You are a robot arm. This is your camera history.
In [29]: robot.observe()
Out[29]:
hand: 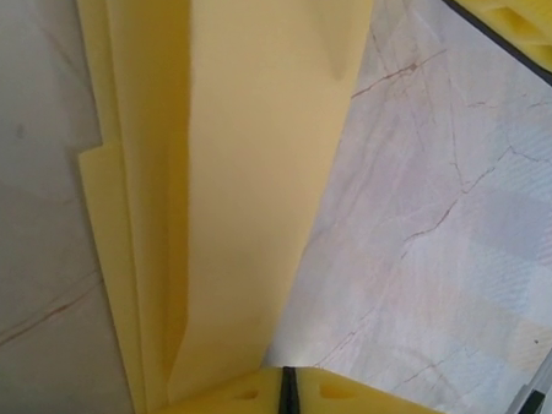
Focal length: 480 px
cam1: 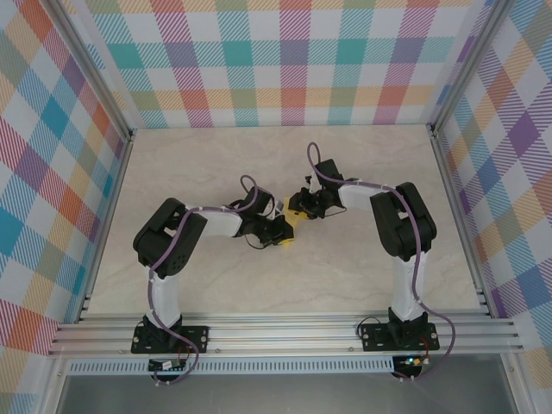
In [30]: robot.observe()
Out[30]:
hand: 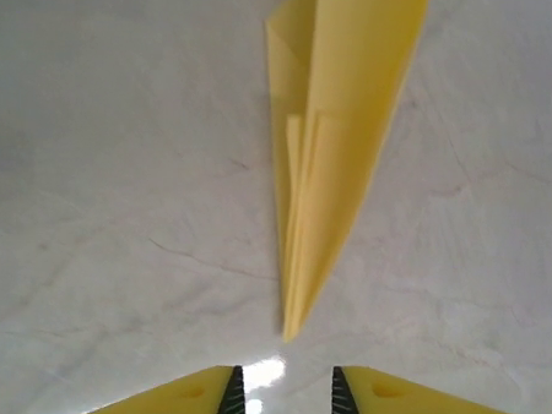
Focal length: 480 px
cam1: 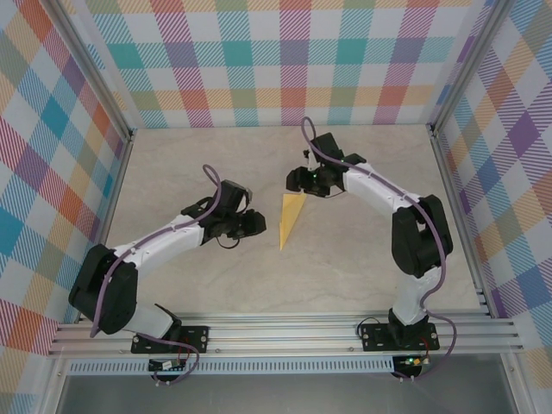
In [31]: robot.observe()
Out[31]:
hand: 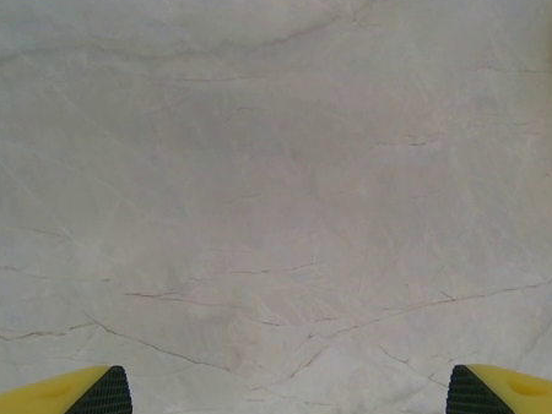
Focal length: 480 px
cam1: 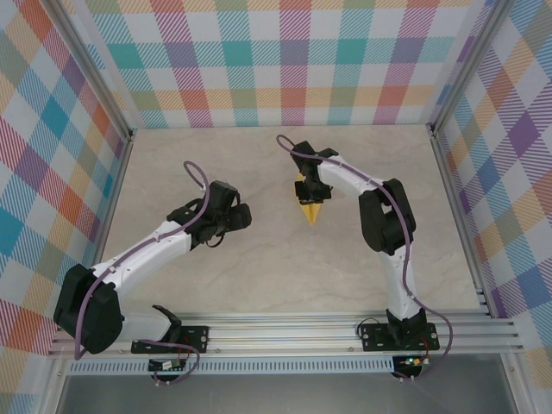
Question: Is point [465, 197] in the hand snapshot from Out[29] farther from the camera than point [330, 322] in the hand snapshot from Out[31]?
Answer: No

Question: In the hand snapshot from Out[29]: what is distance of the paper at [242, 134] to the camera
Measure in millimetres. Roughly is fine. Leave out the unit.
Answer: 67

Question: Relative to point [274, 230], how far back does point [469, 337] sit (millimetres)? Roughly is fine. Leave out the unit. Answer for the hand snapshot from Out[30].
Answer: 69

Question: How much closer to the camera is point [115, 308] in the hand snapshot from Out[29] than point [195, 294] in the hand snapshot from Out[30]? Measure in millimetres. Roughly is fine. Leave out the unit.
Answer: 120

